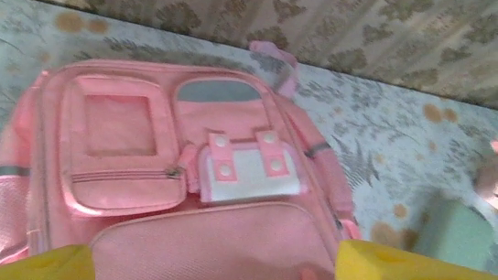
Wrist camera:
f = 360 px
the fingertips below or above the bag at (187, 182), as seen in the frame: Below
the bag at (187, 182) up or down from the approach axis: Down
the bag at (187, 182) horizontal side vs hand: Left
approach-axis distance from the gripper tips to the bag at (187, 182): 9.0 in
